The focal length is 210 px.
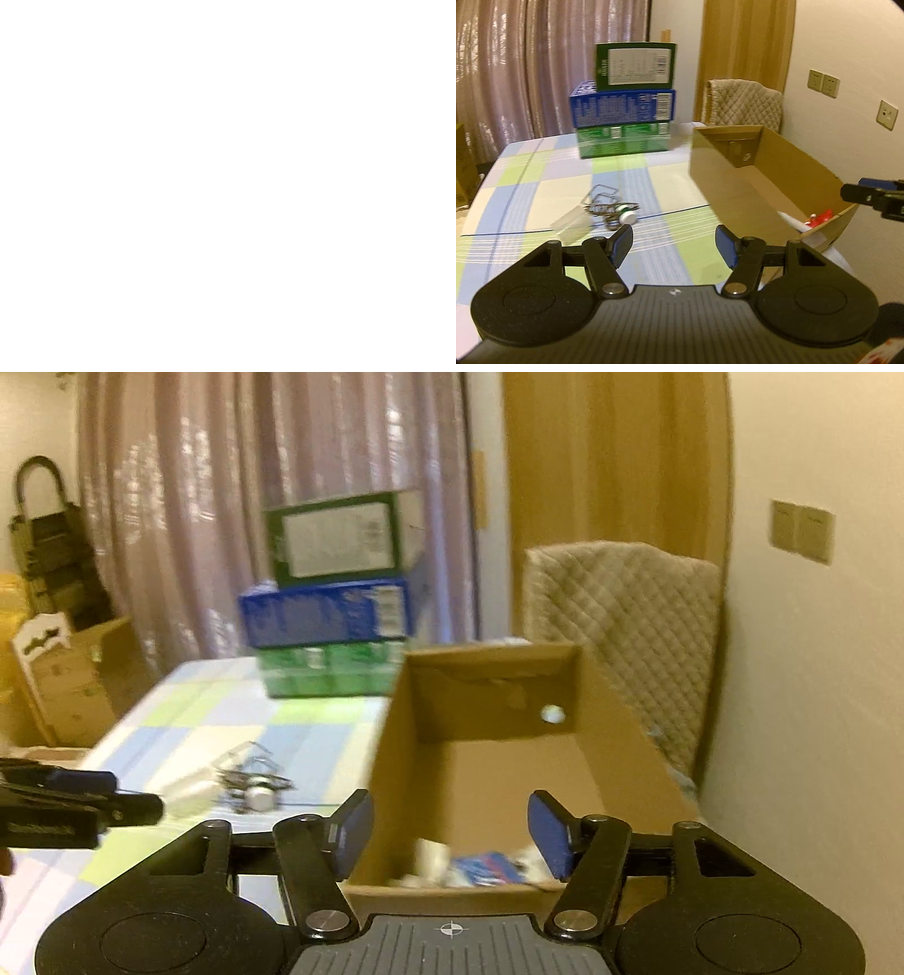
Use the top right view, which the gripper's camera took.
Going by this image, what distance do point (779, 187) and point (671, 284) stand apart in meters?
0.378

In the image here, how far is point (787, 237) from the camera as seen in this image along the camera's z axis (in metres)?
0.227

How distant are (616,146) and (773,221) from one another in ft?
1.506

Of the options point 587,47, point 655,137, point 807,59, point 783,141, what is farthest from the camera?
point 587,47

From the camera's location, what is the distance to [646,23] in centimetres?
115.6

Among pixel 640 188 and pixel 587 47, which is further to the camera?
pixel 587 47

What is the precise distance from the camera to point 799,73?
0.793 meters

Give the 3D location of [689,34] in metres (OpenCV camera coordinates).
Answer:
(0.059, -0.599, 0.724)

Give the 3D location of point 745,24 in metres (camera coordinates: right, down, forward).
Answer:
(0.288, -0.631, 0.653)

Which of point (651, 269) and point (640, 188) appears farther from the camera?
point (640, 188)

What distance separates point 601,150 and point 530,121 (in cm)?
115.0

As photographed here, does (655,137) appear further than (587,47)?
No

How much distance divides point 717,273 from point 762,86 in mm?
815

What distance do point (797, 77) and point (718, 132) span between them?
2.315 ft

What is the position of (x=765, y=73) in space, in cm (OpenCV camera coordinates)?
(41.6, -48.6, 82.0)

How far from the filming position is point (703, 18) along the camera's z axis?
60.3 cm

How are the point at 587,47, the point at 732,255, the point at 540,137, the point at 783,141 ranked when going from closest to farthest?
the point at 732,255, the point at 783,141, the point at 587,47, the point at 540,137

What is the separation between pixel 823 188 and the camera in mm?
367

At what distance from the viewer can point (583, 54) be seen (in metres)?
1.153

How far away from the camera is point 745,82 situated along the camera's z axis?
0.777 meters

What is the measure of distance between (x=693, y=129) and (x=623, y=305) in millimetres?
440

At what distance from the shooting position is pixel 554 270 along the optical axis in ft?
0.207

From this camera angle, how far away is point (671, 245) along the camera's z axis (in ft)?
1.171
